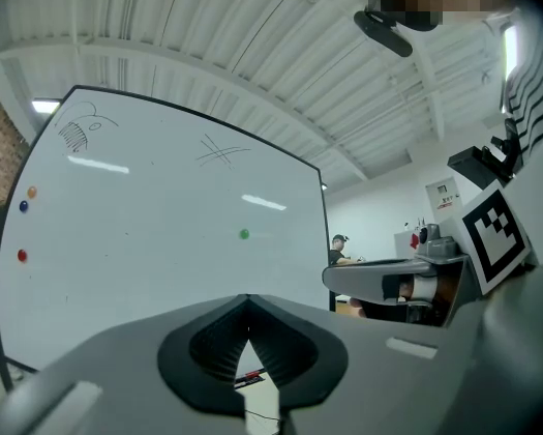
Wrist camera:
**Locate a whiteboard with one point. Return JSON.**
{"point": [156, 238]}

**Any green magnet in view? Return JSON.**
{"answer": true}

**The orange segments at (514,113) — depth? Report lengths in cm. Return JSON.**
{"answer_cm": null}

**Need depth of pixel (361,228) from the camera. Report lengths in cm. Return JSON.**
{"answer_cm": 319.0}

**Work out how far pixel (319,117) is from pixel (148,110). Report lengths in cm. Return JSON.**
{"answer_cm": 213.7}

